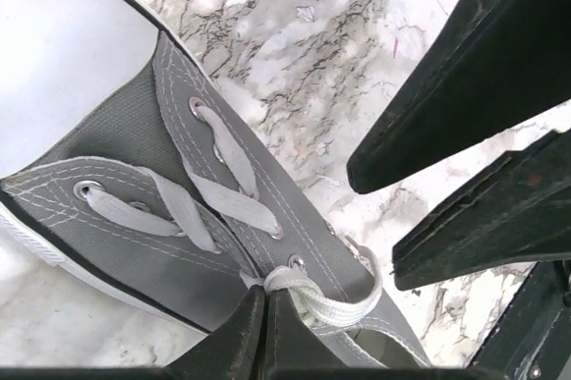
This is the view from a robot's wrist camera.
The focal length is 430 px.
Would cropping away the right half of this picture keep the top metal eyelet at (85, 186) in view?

Yes

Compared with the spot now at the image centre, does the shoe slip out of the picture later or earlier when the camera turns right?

Earlier

